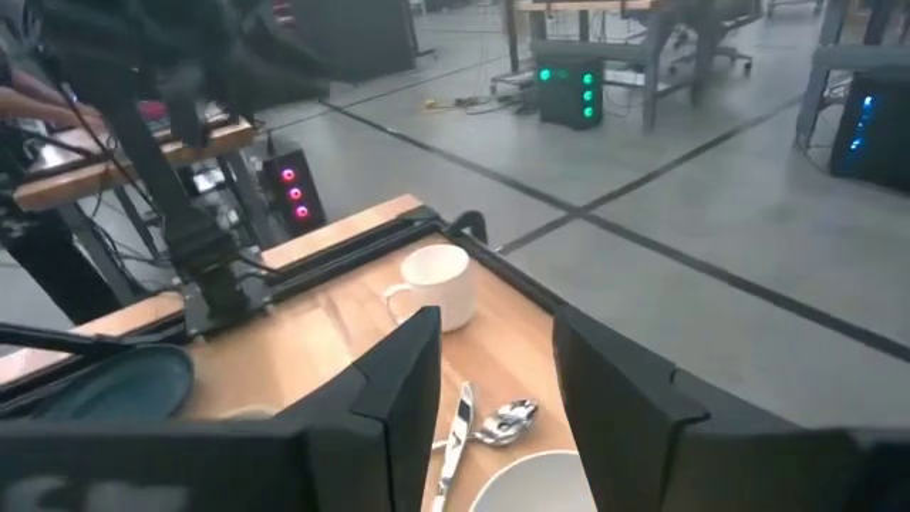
Operator: How far ahead along the tool axis is the knife from the TCP (centimeters)? Tell me briefly.
Robot: Around 28.3 cm to go.
Operator: What left/right and up/down correction puts the spoon dead ahead of the jaws (centimeters)? Answer in a sentence.
Robot: 3.9 cm right and 26.9 cm down should do it.
Operator: How far does the hand have to reach forward to get level with the spoon (centimeters)? Tell me briefly.
Robot: 27.1 cm ahead.
Operator: Report the horizontal and vertical correction that brings the gripper in line with the knife. (Unit: centimeters) Answer in a sentence.
Robot: It needs 0.5 cm left and 28.1 cm down.
